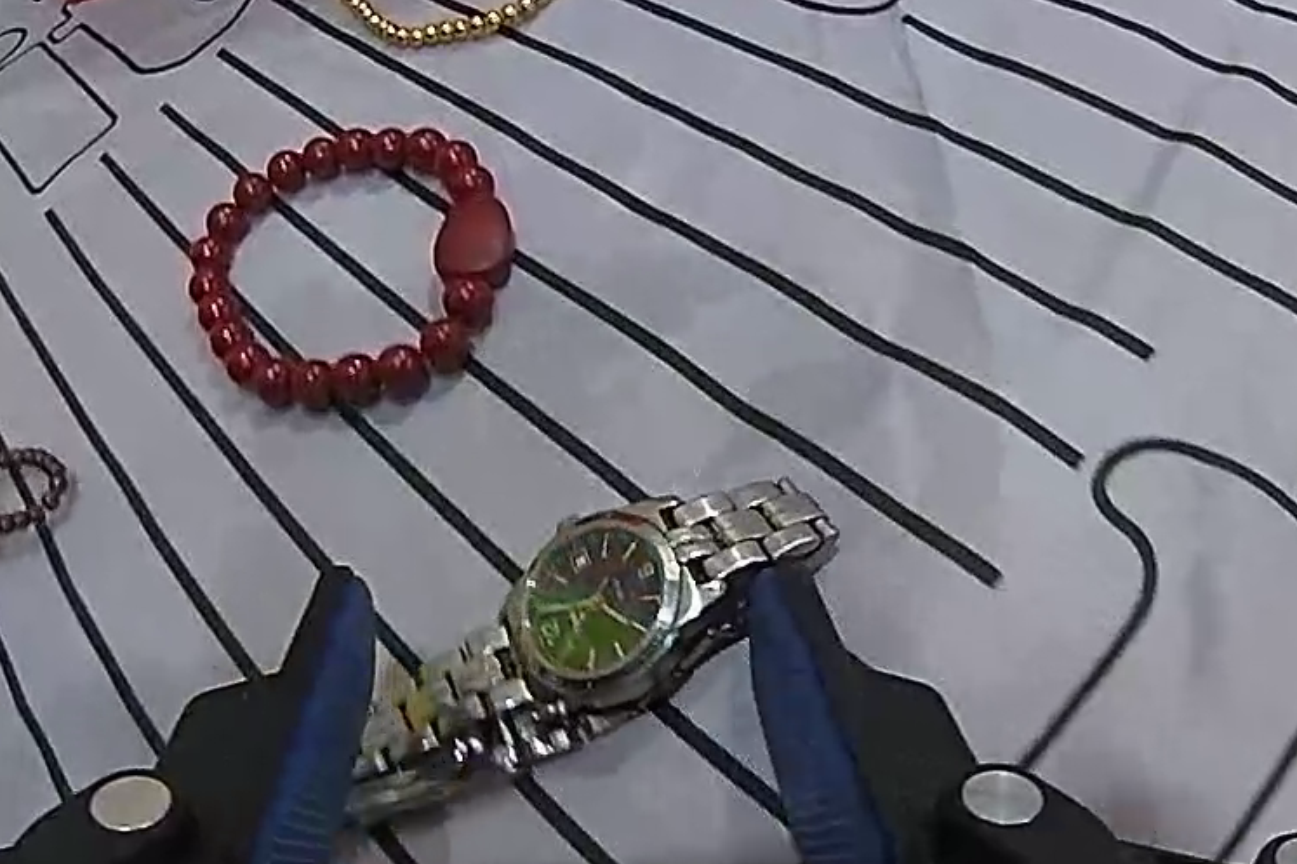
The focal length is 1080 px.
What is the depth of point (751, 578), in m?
0.12
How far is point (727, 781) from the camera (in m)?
0.12
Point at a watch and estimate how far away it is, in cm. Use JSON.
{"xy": [626, 593], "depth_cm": 12.5}
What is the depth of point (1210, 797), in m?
0.09
